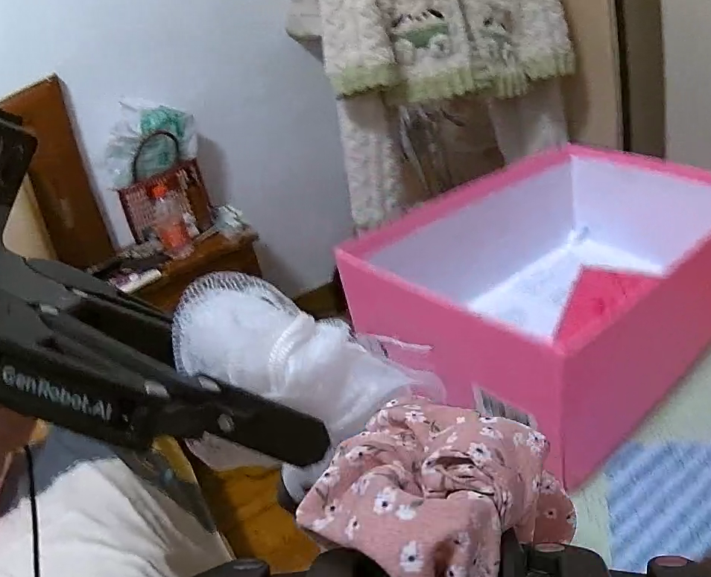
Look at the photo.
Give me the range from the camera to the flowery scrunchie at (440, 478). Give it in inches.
I'd estimate 4.1 inches.
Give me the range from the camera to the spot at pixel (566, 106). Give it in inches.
I'd estimate 51.6 inches.
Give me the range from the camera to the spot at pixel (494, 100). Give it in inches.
I'd estimate 50.8 inches.
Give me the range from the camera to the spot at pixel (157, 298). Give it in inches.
I'd estimate 48.9 inches.
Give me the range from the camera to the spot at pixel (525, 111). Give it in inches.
I'd estimate 50.6 inches.
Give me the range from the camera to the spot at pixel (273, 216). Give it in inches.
I'd estimate 68.5 inches.
